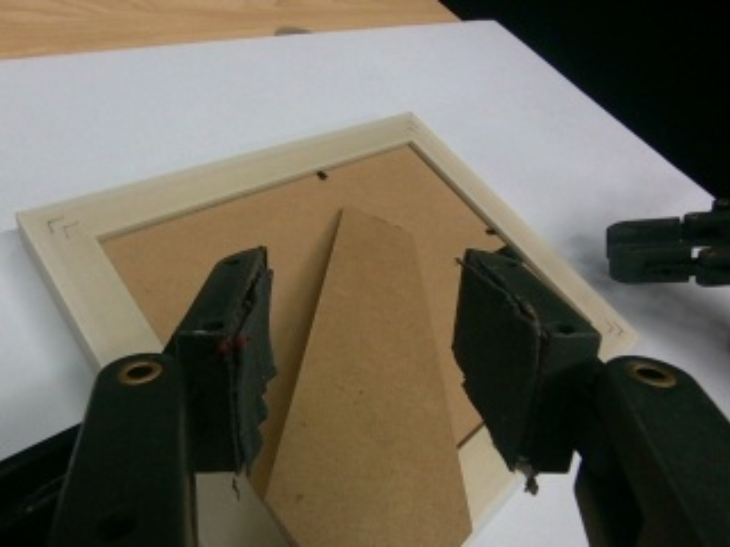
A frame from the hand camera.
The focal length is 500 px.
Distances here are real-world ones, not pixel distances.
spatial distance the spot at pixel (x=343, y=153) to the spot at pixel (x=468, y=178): 8.5 cm
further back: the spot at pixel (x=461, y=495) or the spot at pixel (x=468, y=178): The spot at pixel (x=468, y=178)
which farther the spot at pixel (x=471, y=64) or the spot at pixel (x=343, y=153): The spot at pixel (x=471, y=64)
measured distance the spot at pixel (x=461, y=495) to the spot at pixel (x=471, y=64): 42.2 cm
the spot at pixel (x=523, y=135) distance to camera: 42.7 cm
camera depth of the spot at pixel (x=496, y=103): 44.4 cm
